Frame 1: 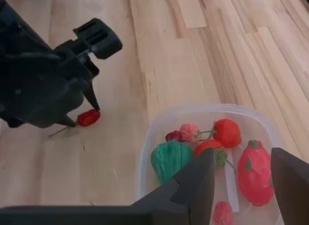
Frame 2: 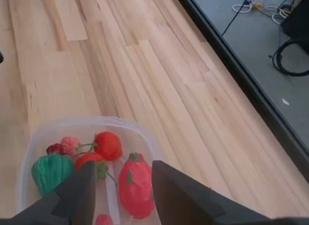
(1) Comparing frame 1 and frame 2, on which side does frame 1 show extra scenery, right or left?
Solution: left
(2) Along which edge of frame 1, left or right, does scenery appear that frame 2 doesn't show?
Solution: left
